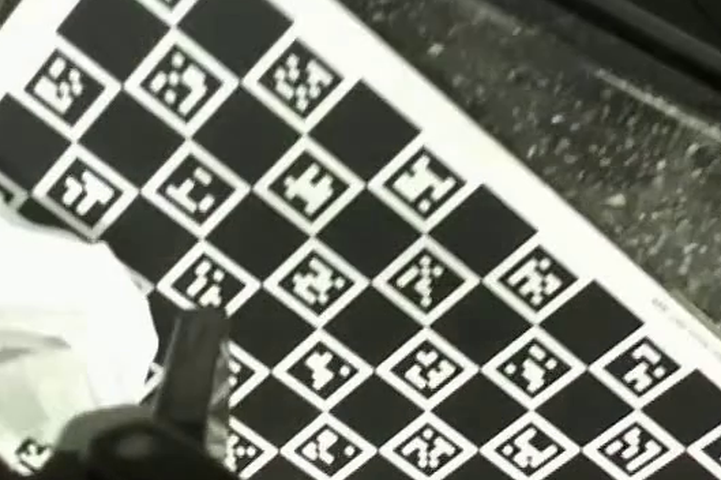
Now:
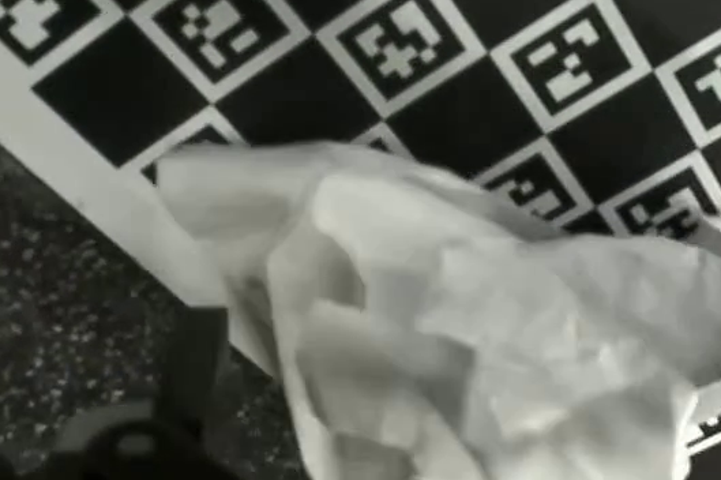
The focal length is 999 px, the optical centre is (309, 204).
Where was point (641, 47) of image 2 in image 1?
out of view
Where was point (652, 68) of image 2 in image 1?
out of view
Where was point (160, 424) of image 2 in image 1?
on the gripper
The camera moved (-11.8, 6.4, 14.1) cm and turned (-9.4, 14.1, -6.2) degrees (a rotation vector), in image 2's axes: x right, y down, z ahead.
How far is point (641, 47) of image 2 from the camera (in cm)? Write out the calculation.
Same point in image 1: out of view, so can't triangulate
Estimated depth ≈ 16.1 cm
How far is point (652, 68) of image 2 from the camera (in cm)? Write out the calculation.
Same point in image 1: out of view, so can't triangulate
Estimated depth ≈ 16.3 cm
